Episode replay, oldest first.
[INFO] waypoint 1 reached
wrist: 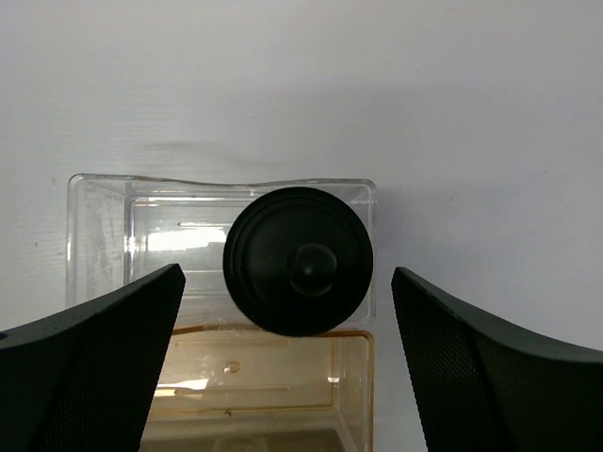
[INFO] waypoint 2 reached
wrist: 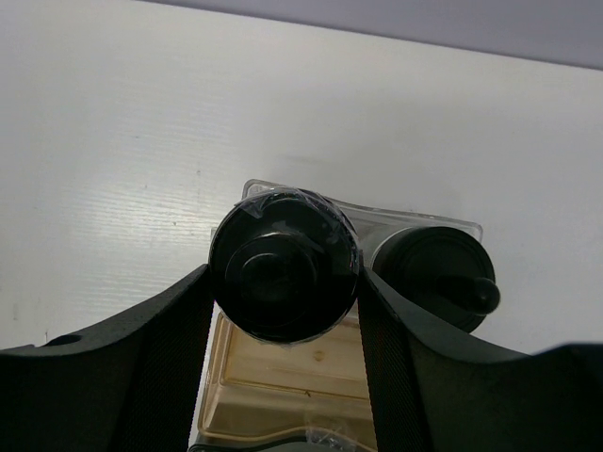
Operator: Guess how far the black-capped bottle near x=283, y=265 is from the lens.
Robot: 4.7 inches
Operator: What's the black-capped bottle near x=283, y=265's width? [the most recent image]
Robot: 2.1 inches
